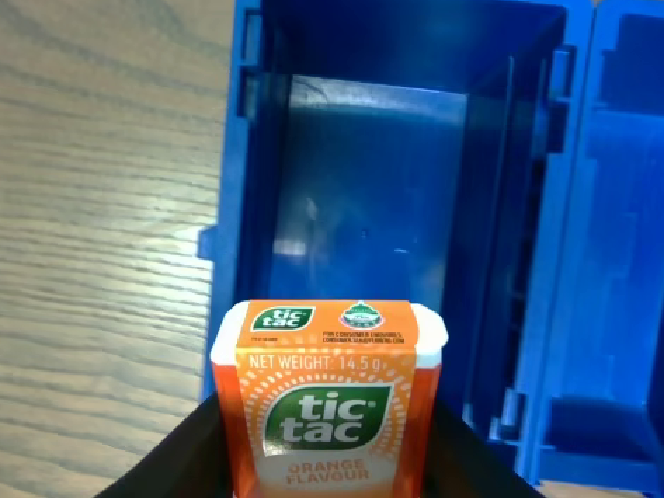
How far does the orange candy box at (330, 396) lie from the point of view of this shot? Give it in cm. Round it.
8

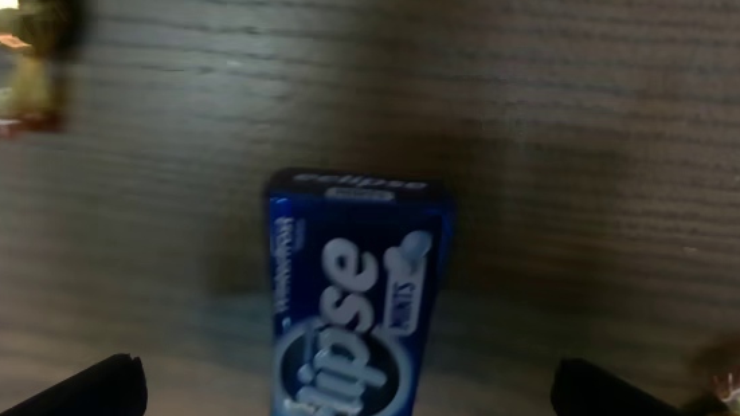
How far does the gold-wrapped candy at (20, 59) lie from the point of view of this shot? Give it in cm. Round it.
10

